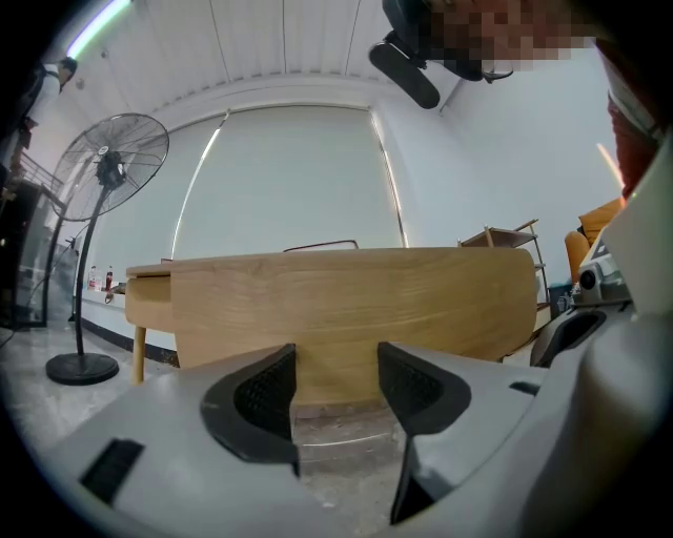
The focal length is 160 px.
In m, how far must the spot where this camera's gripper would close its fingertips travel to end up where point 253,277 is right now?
0.091

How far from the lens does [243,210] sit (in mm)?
1014

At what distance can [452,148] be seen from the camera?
1.240 m

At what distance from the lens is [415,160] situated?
107.7cm

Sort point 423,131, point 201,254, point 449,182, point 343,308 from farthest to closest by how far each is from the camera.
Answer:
point 423,131, point 449,182, point 201,254, point 343,308

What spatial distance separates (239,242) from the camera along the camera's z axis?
96.6 cm

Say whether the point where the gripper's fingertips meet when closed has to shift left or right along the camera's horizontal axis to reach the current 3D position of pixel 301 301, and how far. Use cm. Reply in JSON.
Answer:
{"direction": "left", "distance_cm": 3.8}

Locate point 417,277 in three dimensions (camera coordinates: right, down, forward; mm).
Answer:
(69, 9, 130)

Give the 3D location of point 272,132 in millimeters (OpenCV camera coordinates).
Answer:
(-645, -1326, 1217)

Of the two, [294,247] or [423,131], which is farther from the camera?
[423,131]

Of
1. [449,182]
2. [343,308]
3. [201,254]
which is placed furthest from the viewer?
[449,182]

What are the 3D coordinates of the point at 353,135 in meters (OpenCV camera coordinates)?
(0.153, -1.335, 1.321)

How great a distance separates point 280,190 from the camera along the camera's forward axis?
1080 millimetres

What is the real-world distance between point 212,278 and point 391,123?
1863 millimetres

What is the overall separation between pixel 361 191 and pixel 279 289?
122.5 centimetres

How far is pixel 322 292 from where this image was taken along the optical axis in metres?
0.124

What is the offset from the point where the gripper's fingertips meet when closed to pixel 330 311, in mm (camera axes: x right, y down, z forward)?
(-14, -18, 13)

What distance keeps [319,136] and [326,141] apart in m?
0.111

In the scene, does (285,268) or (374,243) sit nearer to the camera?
(285,268)

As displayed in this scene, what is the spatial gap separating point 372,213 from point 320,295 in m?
1.125

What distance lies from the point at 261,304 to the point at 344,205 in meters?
1.111

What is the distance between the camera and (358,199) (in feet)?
3.750

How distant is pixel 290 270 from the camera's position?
0.124 meters

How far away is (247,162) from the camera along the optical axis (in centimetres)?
110.8

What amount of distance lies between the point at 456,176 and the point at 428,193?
521 mm

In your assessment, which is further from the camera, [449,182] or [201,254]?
[449,182]
